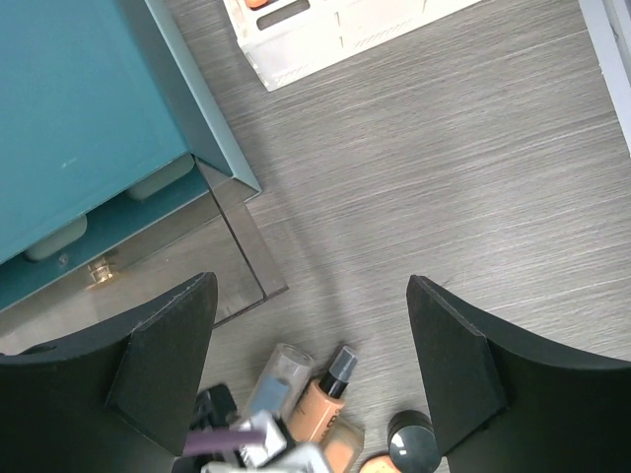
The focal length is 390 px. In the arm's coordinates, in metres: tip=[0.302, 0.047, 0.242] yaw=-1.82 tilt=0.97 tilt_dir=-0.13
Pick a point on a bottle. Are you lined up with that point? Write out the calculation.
Bottle: pixel (316, 413)
Spot straight below the gripper: (354, 275)
Error right in the image ≈ -0.031 m
Error up in the image ≈ -0.121 m
Image right, in the arm's axes = (cos(yaw), sin(yaw)) = (cos(-1.82), sin(-1.82)) = (-0.247, -0.969)
Image up, in the arm's axes = (-sin(yaw), cos(yaw)) = (0.969, -0.247)
Move = error right · image right + error up · image up = -0.031 · (-0.247, -0.969) + (-0.121) · (0.969, -0.247) = (-0.110, 0.060) m
Target = tip + move = (0.302, 0.047) + (-0.110, 0.060) = (0.192, 0.107) m
Length of the move = √((-0.110)² + 0.060²) = 0.125 m
Lined up (within 0.02 m)? 0.125 ≥ 0.02, so no
